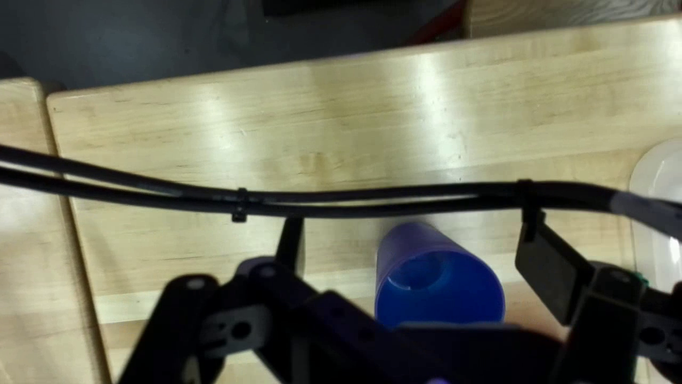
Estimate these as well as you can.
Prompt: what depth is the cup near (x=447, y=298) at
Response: 0.317 m

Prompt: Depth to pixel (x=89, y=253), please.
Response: 0.343 m

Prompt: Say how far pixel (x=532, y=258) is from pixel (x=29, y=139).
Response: 0.384 m

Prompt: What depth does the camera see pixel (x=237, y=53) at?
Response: 1.150 m

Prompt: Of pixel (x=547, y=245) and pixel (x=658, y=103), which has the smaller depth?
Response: Pixel (x=547, y=245)

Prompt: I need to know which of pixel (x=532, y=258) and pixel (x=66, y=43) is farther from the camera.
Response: Pixel (x=66, y=43)

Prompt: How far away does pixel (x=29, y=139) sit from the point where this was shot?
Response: 0.326 m

